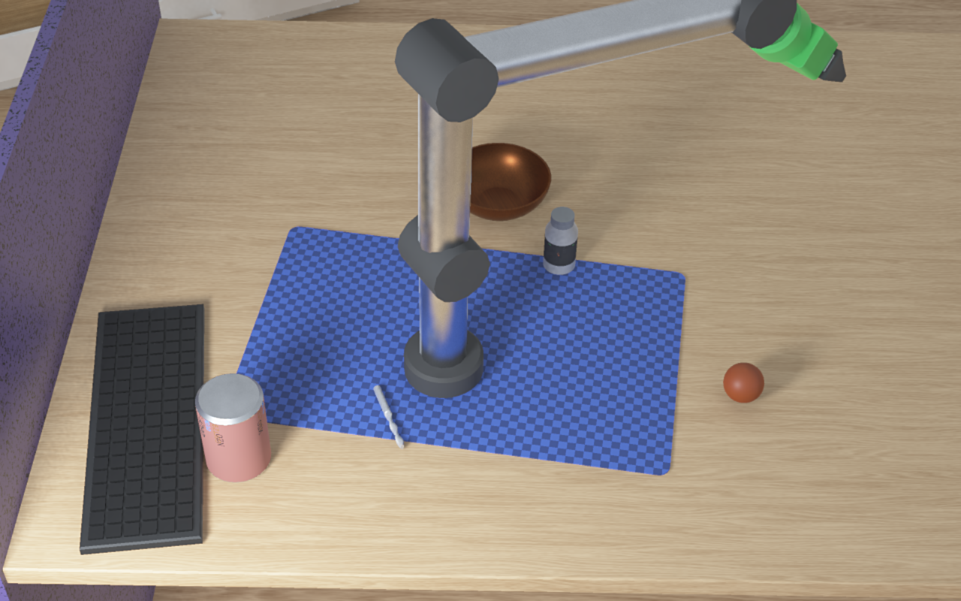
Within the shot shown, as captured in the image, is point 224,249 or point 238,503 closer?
point 238,503

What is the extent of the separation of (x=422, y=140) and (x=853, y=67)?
3.211 feet

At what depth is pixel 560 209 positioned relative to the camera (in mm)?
1834

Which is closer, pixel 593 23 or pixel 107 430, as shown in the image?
pixel 593 23

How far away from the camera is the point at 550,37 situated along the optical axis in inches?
57.43

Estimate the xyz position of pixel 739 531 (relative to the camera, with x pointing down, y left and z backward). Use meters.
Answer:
(0.256, -0.287, -1.598)

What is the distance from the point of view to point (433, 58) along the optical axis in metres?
1.40

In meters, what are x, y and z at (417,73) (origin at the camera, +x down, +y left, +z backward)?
(-0.223, 0.062, -1.418)

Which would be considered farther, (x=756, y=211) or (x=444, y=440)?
(x=756, y=211)

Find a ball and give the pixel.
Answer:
(743, 382)

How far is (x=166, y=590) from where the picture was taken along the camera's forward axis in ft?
7.56

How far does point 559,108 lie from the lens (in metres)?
2.12

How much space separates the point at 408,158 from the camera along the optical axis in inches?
80.20

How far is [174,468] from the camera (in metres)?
1.62

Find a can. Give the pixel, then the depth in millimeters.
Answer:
[233,427], 1561 millimeters

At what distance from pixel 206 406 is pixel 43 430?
0.24 m

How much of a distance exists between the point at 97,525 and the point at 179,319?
31.2cm

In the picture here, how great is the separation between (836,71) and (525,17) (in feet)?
5.83

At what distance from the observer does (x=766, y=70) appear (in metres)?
2.20
